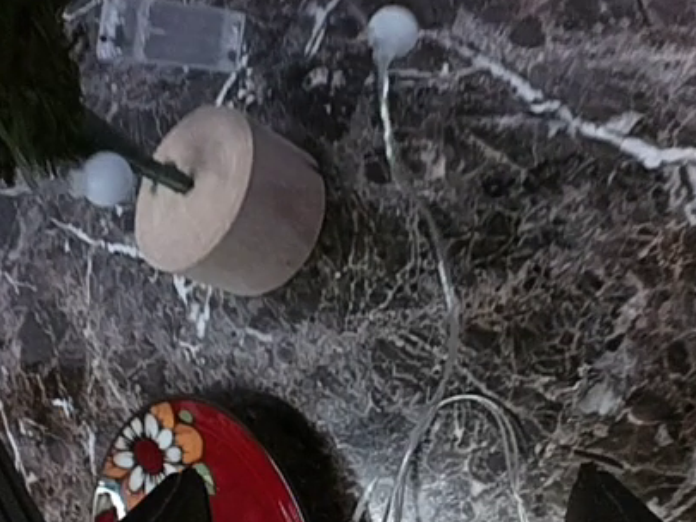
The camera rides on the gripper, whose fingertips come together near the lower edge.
[INFO] alignment offset from the gripper axis to the white ball @ <105, 172>: left: 79 mm, up: 31 mm
[INFO] remaining fingertip advance to the white ball @ <105, 172>: 80 mm
